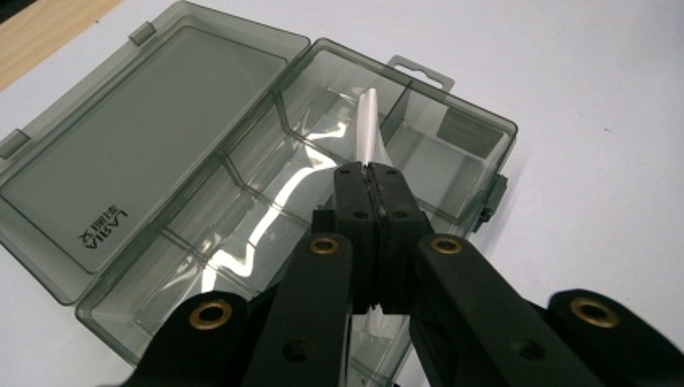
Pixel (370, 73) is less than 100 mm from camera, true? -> no
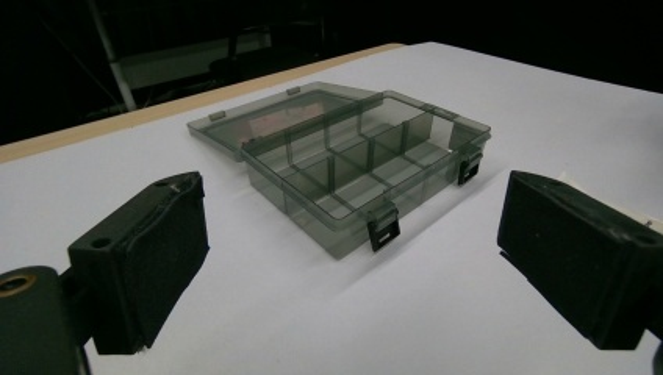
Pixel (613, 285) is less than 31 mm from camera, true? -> no
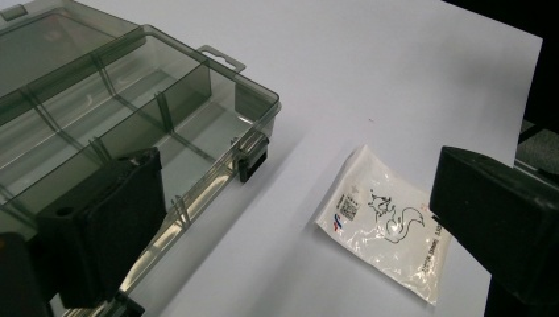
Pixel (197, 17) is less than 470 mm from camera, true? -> yes
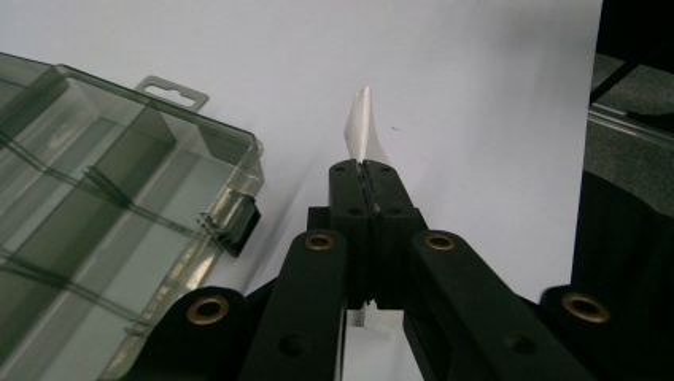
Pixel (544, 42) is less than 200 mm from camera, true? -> no
